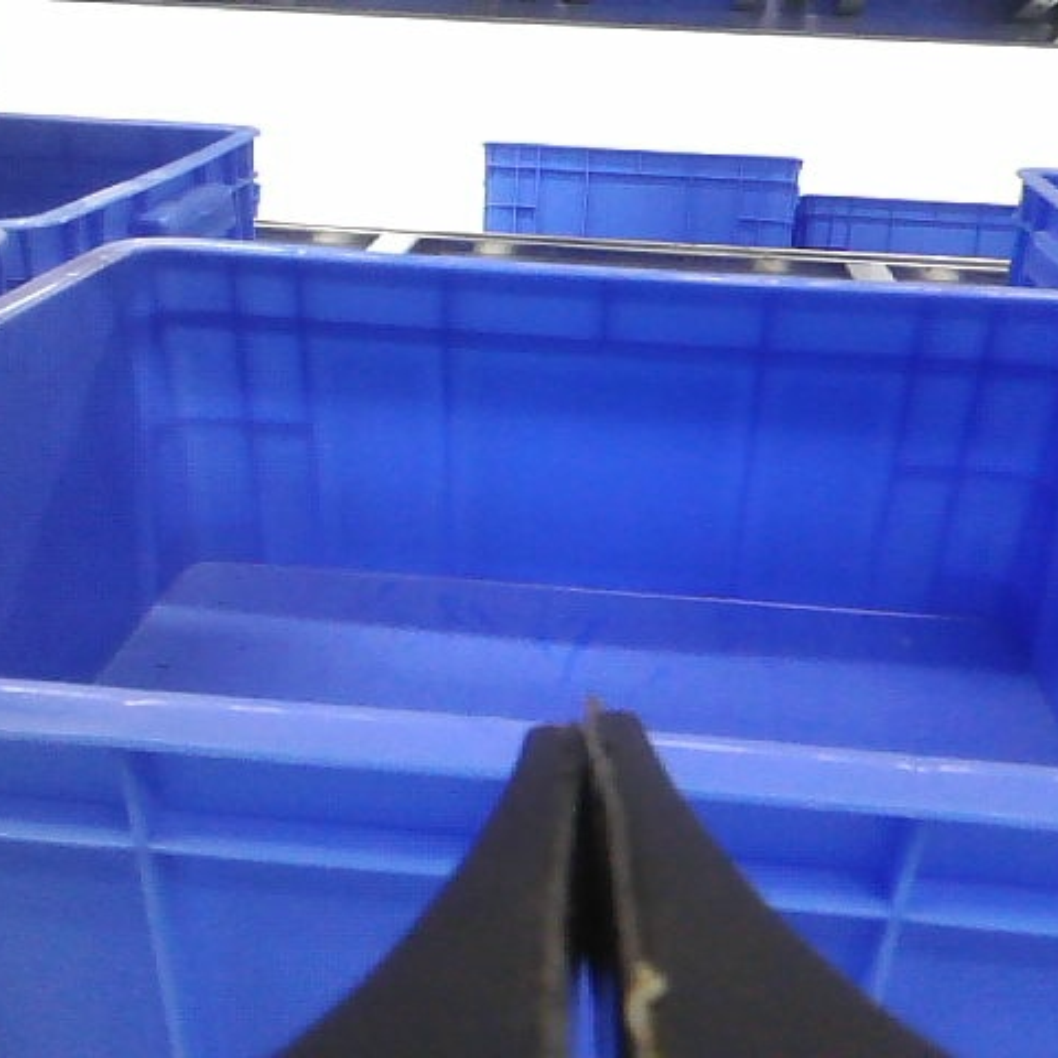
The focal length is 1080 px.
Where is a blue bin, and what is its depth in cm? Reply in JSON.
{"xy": [662, 197], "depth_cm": 146.4}
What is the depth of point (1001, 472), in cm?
48.5
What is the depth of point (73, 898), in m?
0.212
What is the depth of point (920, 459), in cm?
48.5
